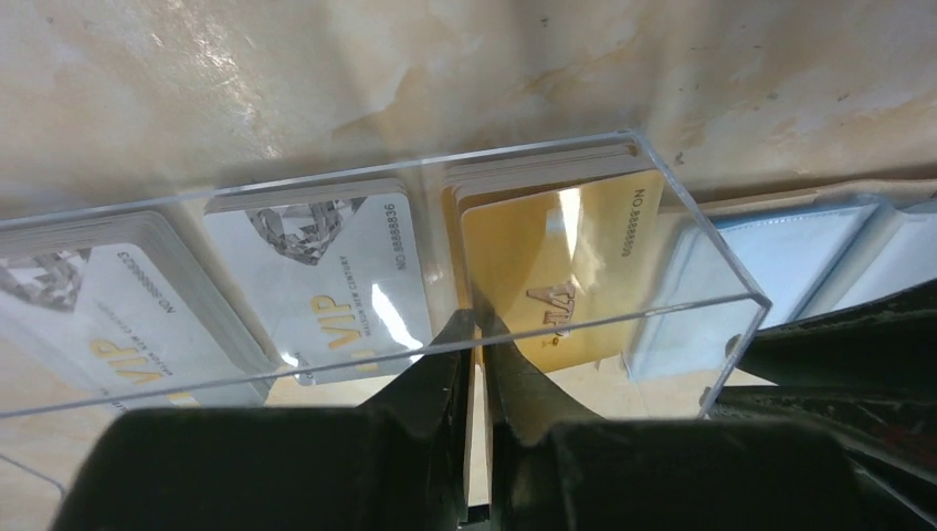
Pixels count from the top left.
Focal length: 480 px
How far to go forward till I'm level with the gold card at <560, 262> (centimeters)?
~0.9 centimeters
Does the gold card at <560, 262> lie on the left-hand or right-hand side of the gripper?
Right
